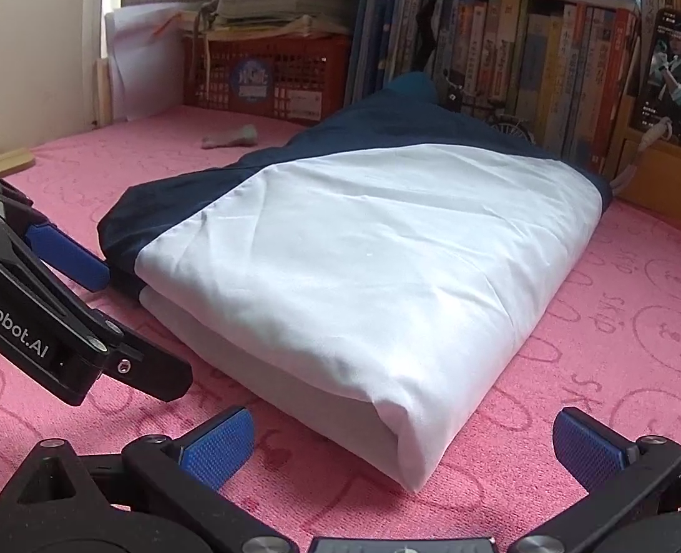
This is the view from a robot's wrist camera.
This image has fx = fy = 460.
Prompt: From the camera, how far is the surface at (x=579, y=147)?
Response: The camera is 0.493 metres from the surface at (x=579, y=147).

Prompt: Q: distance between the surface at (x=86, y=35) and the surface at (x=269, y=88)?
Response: approx 0.339 metres

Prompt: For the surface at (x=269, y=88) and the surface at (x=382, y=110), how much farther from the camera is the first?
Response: About 0.337 metres.

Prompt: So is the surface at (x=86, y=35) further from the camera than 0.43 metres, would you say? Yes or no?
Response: Yes

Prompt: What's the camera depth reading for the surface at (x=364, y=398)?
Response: The camera is 0.138 metres from the surface at (x=364, y=398).

